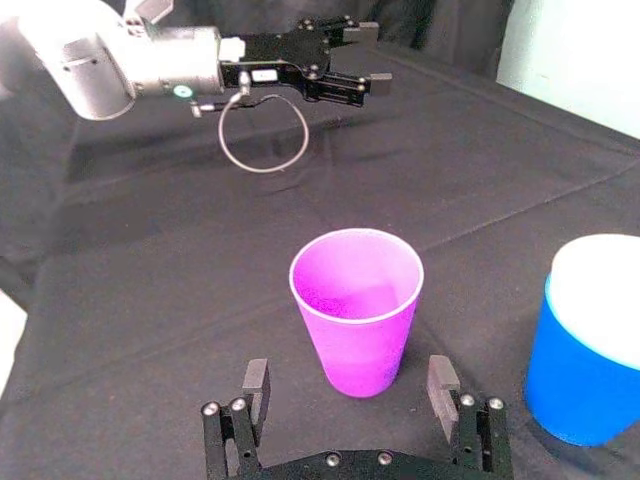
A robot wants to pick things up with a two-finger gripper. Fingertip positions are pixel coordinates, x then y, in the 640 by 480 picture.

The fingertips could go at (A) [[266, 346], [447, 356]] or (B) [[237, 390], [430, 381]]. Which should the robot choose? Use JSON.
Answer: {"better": "A", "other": "slips"}

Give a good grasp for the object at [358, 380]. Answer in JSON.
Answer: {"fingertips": [[278, 313], [439, 306]]}

